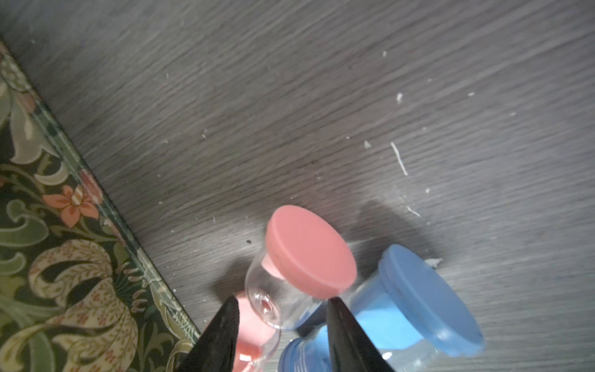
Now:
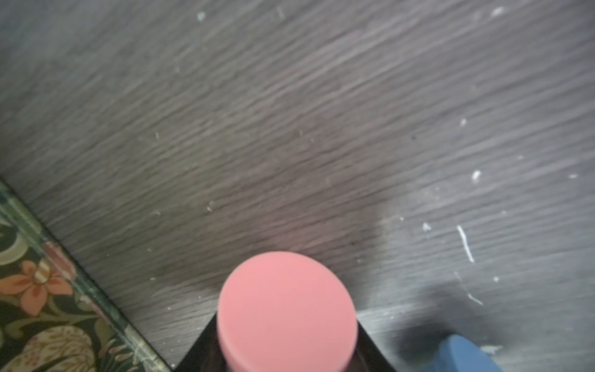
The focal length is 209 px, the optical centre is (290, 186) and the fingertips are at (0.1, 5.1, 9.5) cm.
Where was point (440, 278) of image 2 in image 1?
[383, 192]
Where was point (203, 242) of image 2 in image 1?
[199, 166]
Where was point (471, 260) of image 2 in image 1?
[405, 174]
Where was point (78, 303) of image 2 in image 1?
[102, 226]
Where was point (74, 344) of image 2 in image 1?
[97, 256]
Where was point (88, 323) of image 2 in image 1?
[108, 244]
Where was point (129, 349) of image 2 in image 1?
[139, 272]
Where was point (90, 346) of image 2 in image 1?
[109, 262]
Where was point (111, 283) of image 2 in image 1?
[128, 208]
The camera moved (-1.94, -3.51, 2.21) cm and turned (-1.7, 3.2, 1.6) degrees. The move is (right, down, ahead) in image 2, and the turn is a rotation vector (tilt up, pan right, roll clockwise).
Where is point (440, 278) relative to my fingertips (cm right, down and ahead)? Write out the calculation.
Same point in image 1: (383, 192)
Lens distortion: small
Without the rotation = (383, 192) rotated by (1.7, -3.2, -1.6) degrees = (369, 183)
Parallax in y = 183 − 278 = -95 px
Pixels from centre = 183 − 186 = -3 px
Depth = (focal length × move down − pixels from centre × move ahead) ÷ parallax = (209 × (-3.51) − (-3) × 2.21) ÷ (-95) = (-733.59 − (-6.63)) ÷ (-95) = -726.96 ÷ (-95) = 7.7 cm
Right of the camera ≈ 5.6 cm
Down from the camera ≈ 3.1 cm
From the fingertips = (right, down, depth) − fingertips = (5.6, 3.1, 7.7) − (0.1, 5.1, 9.5) = (5.5, -2.0, -1.8) cm
Would closing now pinch that exact spot? no
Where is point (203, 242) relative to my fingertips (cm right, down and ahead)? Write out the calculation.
Same point in image 1: (199, 166)
Lens distortion: small
Without the rotation = (199, 166) rotated by (1.7, -3.2, -1.6) degrees = (184, 162)
Parallax in y = 162 − 242 = -80 px
Pixels from centre = 162 − 186 = -24 px
Depth = (focal length × move down − pixels from centre × move ahead) ÷ parallax = (209 × (-3.51) − (-24) × 2.21) ÷ (-80) = (-733.59 − (-53.04)) ÷ (-80) = -680.55 ÷ (-80) = 8.5 cm
Right of the camera ≈ -3.5 cm
Down from the camera ≈ 2.1 cm
From the fingertips = (right, down, depth) − fingertips = (-3.5, 2.1, 8.5) − (0.1, 5.1, 9.5) = (-3.6, -3.0, -1.0) cm
Would closing now pinch that exact spot? no
